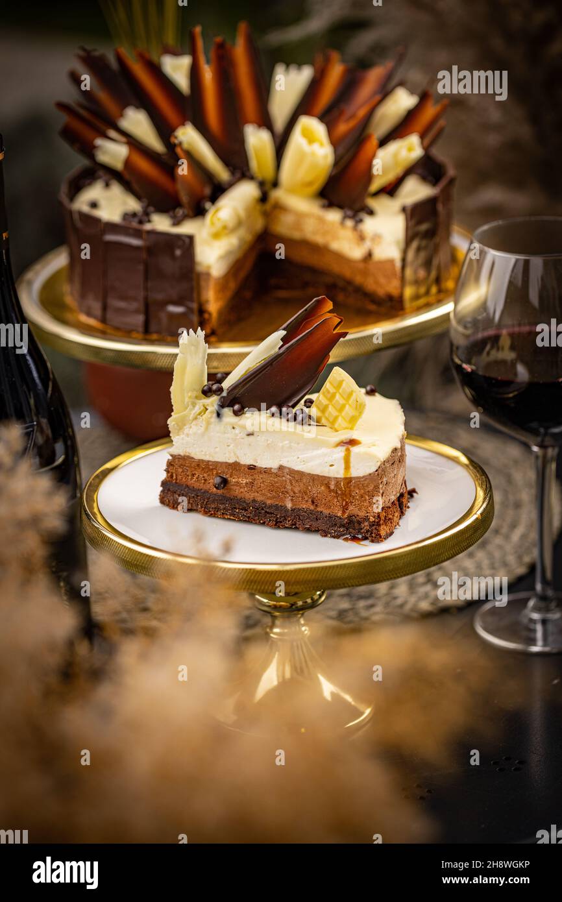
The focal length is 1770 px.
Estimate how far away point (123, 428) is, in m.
1.293
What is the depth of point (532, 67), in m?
1.413
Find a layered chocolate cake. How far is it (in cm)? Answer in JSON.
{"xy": [247, 185], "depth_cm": 116.0}
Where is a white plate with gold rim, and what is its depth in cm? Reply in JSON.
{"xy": [284, 551], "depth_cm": 87.4}
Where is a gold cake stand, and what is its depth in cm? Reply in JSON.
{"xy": [227, 349], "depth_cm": 104.6}
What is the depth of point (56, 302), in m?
1.151
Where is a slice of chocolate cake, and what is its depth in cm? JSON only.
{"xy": [286, 438], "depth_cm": 88.4}
